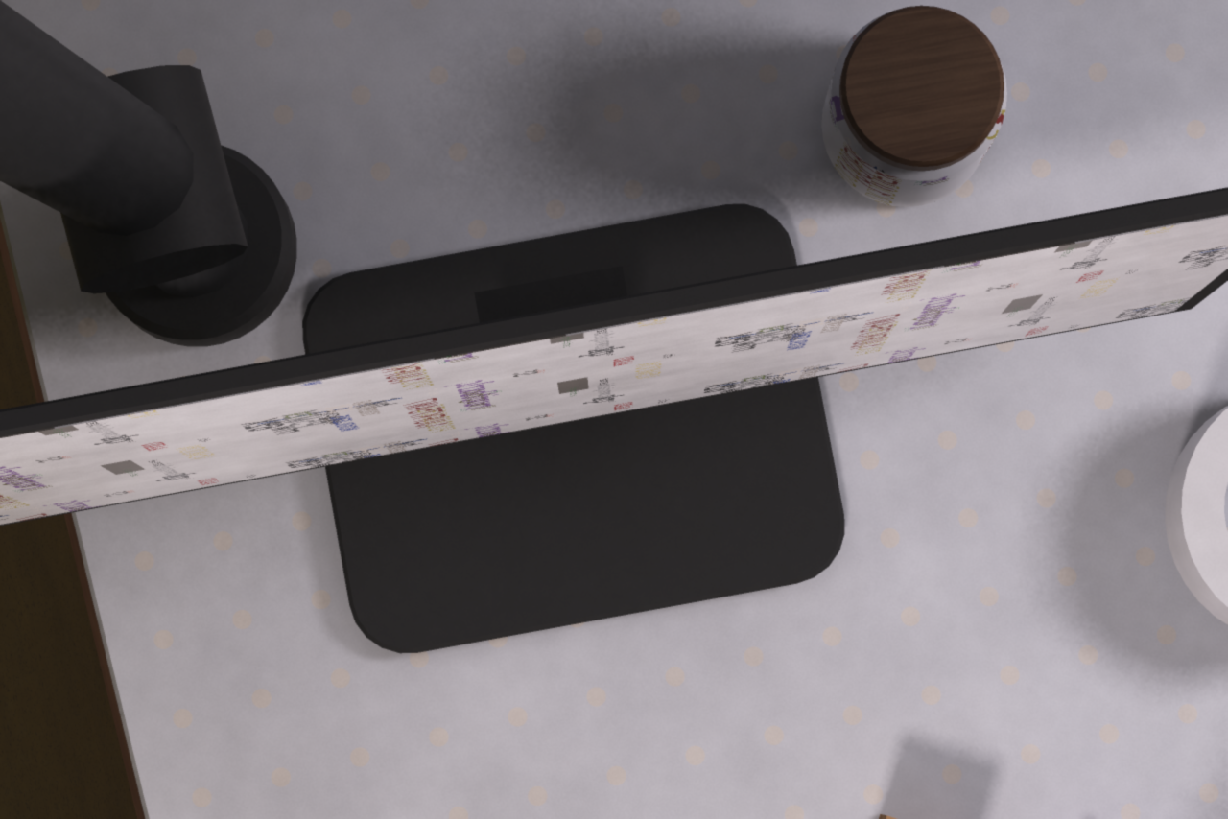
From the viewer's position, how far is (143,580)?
5.279ft

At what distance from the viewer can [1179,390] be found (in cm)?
161.6

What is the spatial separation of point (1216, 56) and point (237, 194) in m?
0.44

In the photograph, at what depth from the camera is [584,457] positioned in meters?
1.60

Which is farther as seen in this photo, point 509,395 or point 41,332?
point 41,332

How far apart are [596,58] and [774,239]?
0.12m

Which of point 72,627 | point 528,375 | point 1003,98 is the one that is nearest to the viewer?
point 528,375

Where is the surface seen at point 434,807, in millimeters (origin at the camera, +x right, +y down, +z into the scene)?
(-79, 174, 1600)

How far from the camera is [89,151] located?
1245 millimetres

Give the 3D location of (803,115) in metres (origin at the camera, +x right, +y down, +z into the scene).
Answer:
(0.084, -0.131, 1.628)

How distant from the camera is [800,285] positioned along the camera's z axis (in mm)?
1213

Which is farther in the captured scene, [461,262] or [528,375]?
[461,262]

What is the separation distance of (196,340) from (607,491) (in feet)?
0.63

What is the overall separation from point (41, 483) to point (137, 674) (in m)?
0.23

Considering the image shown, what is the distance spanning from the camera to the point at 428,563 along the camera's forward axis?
1.60 metres

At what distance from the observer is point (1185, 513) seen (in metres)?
1.56

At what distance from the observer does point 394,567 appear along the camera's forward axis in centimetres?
159.9
